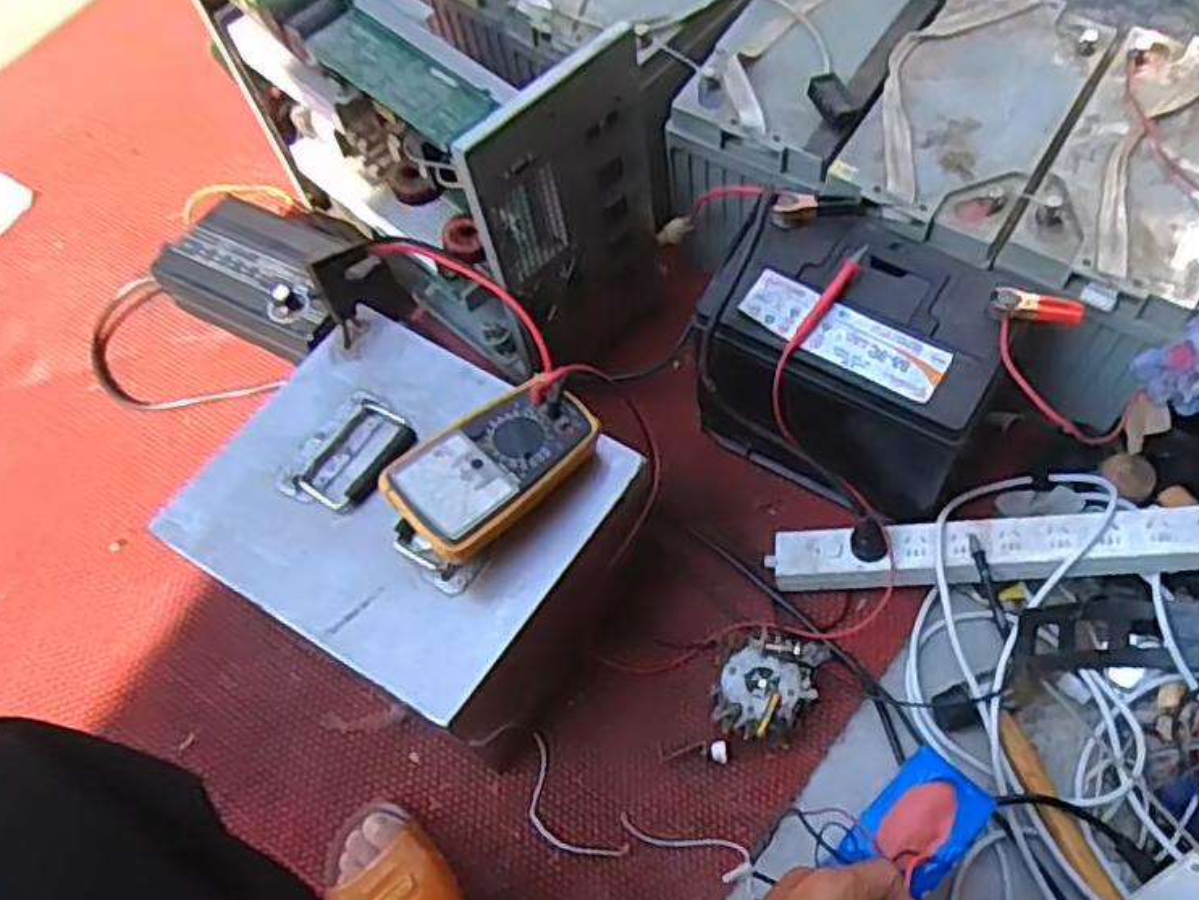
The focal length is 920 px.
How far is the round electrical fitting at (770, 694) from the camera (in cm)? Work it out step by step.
Endpoints: (713, 689), (818, 689)
Physical span ≈ 9.5 cm
Span in pixels = 818 - 713 = 105 px
Depth = focal length · physical span / span in pixels = 920 · 9.5 / 105 = 83.2 cm
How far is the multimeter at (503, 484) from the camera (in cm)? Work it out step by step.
Endpoints: (410, 528), (578, 400)
Physical span ≈ 16.7 cm
Span in pixels = √((578 - 410)² + (528 - 400)²) = 211 px
Depth = focal length · physical span / span in pixels = 920 · 16.7 / 211 = 72.8 cm
